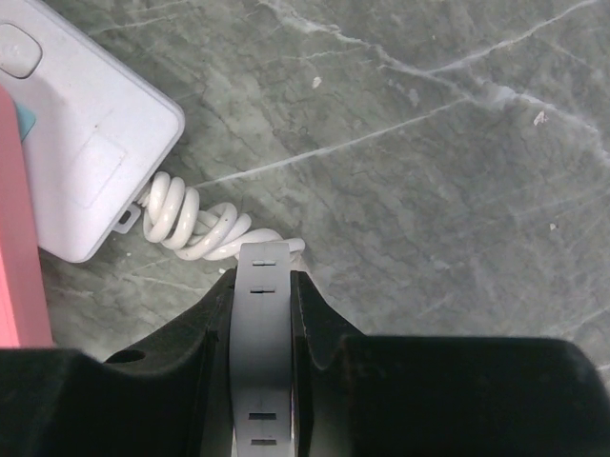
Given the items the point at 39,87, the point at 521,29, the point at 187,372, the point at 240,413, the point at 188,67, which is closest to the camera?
the point at 187,372

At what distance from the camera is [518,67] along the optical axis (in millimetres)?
233

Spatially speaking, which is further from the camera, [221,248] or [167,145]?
[221,248]

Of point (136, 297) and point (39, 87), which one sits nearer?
point (39, 87)

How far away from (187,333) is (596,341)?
370mm

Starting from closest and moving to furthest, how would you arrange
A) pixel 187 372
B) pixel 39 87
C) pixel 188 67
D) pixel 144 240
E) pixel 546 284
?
pixel 187 372
pixel 39 87
pixel 188 67
pixel 144 240
pixel 546 284

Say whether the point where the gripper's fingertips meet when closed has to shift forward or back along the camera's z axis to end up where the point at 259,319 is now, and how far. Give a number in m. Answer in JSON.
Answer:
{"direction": "back", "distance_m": 0.036}

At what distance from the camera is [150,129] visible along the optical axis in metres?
0.16

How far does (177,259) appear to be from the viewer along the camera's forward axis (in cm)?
21.1

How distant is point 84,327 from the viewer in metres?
0.21

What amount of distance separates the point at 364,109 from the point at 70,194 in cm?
14.3

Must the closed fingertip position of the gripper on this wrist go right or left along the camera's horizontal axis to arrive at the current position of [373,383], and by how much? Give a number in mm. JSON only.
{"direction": "right", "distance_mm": 19}

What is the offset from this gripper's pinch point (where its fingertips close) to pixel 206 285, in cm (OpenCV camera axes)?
(-4.0, 1.3, 7.2)

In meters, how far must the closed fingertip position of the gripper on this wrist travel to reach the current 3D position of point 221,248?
0.04

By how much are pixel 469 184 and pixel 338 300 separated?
104 mm

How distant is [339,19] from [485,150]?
0.12m

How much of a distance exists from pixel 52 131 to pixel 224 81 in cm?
7.6

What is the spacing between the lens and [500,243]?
274mm

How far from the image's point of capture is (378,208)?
0.24m

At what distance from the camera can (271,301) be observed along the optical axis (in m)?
0.12

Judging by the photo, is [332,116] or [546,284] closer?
[332,116]

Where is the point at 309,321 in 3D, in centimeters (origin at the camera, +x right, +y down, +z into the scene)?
(0.1, 2.1, 9.5)

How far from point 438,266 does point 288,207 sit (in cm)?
10.9

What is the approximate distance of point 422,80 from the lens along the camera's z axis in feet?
0.71

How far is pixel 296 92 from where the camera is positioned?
200 millimetres

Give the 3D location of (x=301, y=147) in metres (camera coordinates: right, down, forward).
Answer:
(-0.002, -0.041, 0.210)

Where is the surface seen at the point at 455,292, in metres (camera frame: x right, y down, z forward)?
(0.098, 0.042, 0.277)
